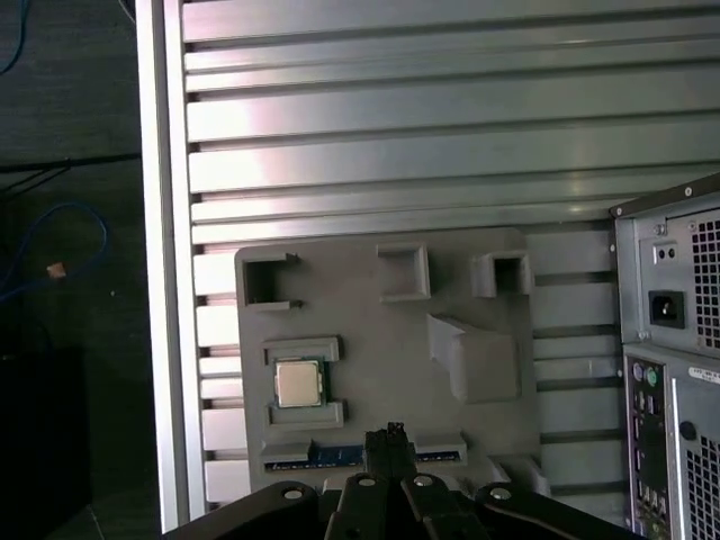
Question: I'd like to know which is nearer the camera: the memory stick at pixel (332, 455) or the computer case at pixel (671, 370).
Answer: computer case

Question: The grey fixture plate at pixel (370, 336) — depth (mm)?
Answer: 333

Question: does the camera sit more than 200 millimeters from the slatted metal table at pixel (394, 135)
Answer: yes

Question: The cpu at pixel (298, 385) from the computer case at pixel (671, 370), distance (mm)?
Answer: 242

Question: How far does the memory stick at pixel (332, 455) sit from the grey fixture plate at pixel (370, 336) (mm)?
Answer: 89

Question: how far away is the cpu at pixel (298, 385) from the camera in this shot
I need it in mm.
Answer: 320

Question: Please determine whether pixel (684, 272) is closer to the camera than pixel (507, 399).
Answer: no

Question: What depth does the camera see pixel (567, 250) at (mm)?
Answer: 337

